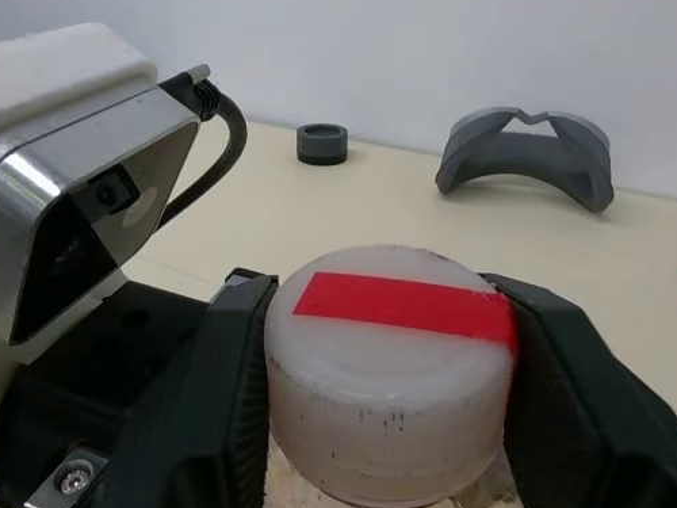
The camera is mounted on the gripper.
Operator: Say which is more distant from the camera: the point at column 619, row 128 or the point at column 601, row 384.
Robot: The point at column 619, row 128.
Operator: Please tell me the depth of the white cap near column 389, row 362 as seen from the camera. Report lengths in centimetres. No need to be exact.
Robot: ~7 centimetres.
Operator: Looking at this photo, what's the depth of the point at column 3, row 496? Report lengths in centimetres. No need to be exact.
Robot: ~12 centimetres.
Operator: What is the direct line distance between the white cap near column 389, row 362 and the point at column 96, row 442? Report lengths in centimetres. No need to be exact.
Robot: ~7 centimetres.
